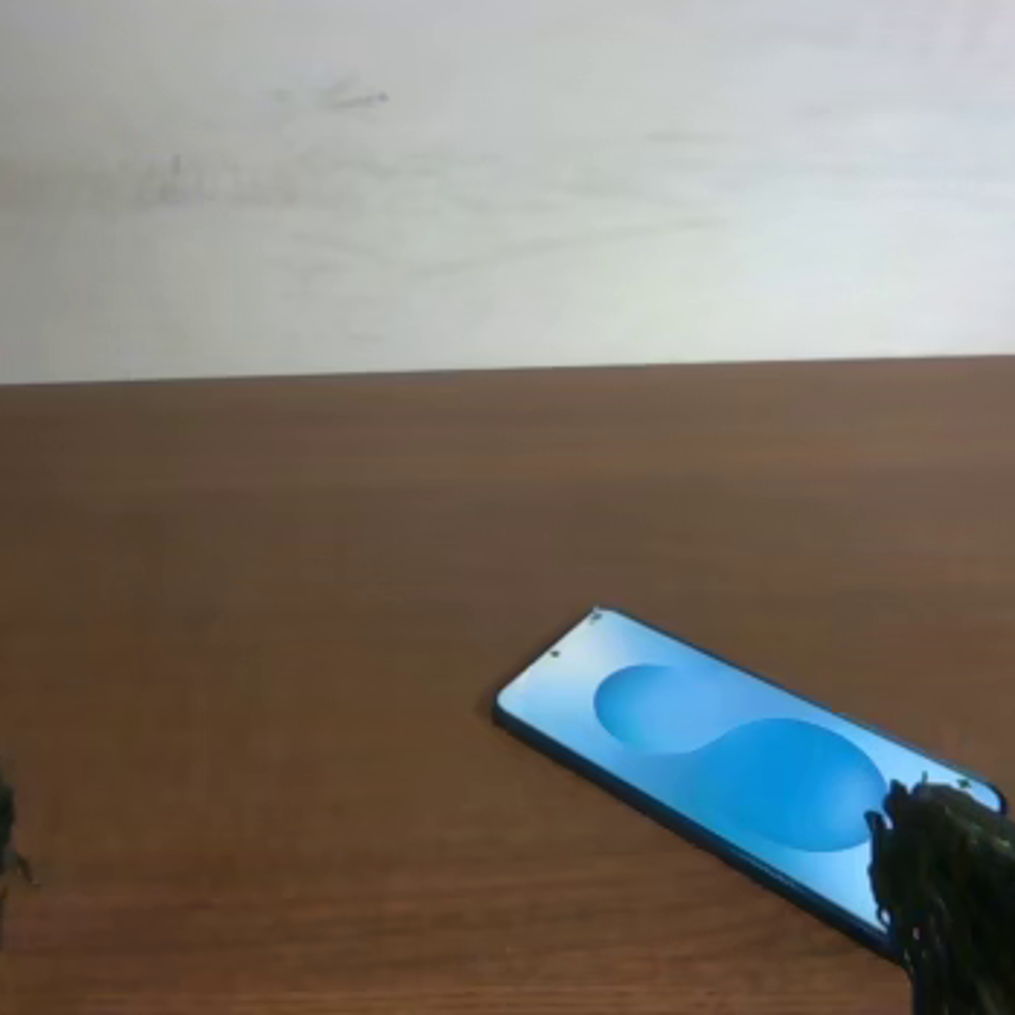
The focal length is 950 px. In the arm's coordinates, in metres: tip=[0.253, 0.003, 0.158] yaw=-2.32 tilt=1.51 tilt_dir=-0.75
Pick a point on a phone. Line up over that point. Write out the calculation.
Phone: pixel (754, 769)
Spot straight below the gripper: below the image
Offset right in the image ≈ 0.092 m
Offset up in the image ≈ 0.163 m
Image right, in the arm's axes = (cos(yaw), sin(yaw)) = (cos(-2.32), sin(-2.32)) = (-0.681, -0.732)
Image up, in the arm's axes = (-sin(yaw), cos(yaw)) = (0.732, -0.681)
Move = offset right * image right + offset up * image up = 0.092 * (-0.681, -0.732) + 0.163 * (0.732, -0.681) = (0.057, -0.178) m
Goal = tip + move = (0.253, 0.003) + (0.057, -0.178) = (0.310, -0.175) m
Length of the move = sqrt(0.057^2 + (-0.178)^2) = 0.187 m
Lined up before the move (within 0.02 m)? 0.187 >= 0.02, so no
